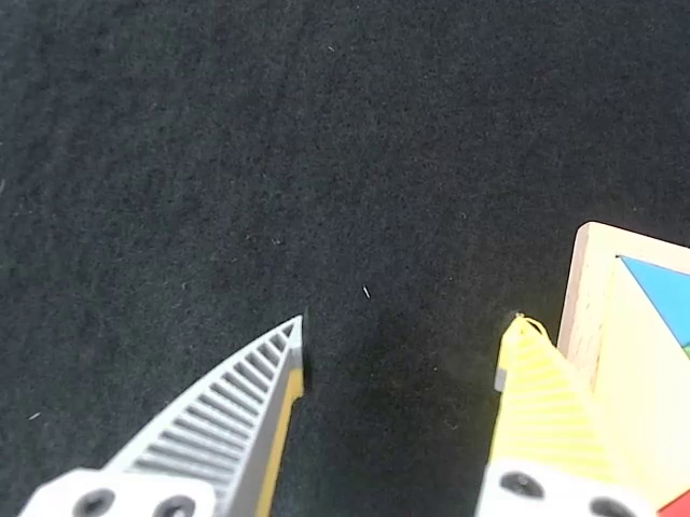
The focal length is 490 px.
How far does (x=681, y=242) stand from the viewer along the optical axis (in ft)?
0.578

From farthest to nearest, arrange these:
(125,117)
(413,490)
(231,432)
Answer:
(125,117) > (413,490) > (231,432)

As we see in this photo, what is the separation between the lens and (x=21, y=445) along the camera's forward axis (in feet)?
0.499

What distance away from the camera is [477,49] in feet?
0.641

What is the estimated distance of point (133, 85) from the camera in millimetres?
186

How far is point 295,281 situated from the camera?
6.62 inches

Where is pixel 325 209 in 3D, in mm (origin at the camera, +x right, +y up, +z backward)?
(-3, 15, -176)

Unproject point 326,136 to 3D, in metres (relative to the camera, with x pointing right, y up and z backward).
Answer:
(-0.003, 0.043, -0.183)

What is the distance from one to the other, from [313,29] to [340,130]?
0.150 ft

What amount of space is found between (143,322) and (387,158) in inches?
4.05

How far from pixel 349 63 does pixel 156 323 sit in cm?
12.1

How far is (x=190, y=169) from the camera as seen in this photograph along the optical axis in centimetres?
17.8

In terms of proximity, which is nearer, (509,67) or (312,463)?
(312,463)

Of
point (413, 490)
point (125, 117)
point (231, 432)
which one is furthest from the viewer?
point (125, 117)

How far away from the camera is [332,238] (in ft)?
0.567

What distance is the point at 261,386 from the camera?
0.106m

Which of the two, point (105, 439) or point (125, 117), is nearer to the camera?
point (105, 439)

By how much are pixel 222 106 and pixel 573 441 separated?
0.156 meters

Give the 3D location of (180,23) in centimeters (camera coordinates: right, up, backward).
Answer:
(-6.0, 9.0, -19.4)

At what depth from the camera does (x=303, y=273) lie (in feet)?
0.555

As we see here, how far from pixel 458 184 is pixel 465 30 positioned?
0.220 ft

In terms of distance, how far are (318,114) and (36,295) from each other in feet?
0.383

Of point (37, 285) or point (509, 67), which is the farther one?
point (509, 67)
